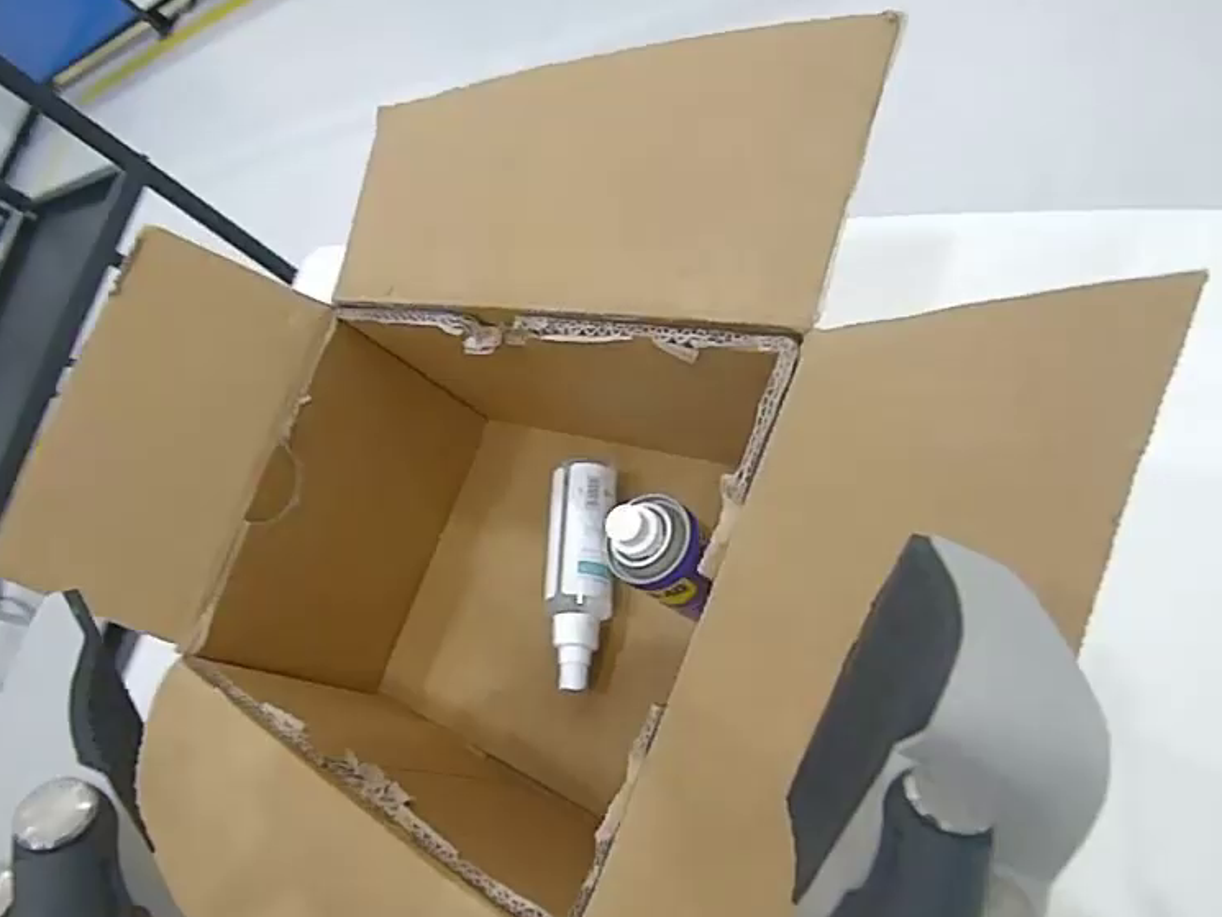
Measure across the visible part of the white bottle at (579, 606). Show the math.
Real span ≈ 13.5 cm
Opposite edges: (578, 693), (581, 460)
Apparent span = √((581 − 578)² + (693 − 460)²) = 233 px
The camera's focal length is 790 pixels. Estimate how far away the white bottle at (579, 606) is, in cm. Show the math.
Distance = focal length × real span ÷ apparent span = 790 × 13.5 ÷ 233 = 45.8 cm
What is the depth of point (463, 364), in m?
0.48
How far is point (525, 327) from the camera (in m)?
0.38
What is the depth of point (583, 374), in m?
0.41
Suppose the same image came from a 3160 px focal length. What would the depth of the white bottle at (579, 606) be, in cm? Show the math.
Distance = focal length × real span ÷ apparent span = 3160 × 13.5 ÷ 233 = 183.1 cm
